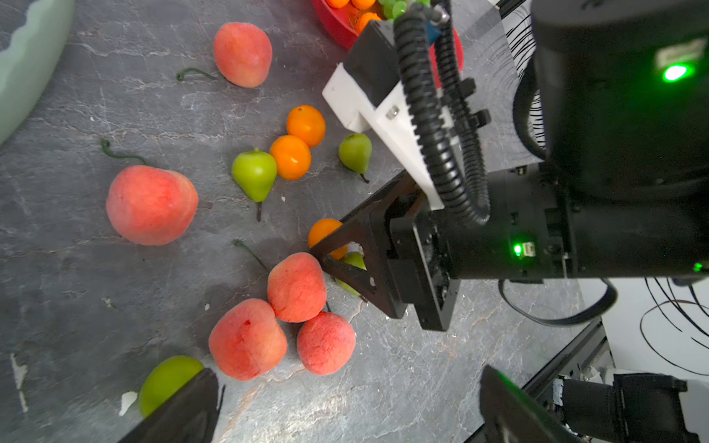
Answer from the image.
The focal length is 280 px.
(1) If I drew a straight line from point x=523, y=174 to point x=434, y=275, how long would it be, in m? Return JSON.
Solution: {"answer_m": 0.064}
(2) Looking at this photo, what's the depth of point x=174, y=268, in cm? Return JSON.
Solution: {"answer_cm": 17.5}
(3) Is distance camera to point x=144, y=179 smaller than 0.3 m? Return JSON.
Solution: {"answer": true}
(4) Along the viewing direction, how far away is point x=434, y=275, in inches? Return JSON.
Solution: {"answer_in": 5.7}
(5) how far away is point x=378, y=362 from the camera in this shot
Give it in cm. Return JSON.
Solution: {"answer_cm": 25.0}
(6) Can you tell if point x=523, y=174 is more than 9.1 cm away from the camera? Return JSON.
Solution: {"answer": true}
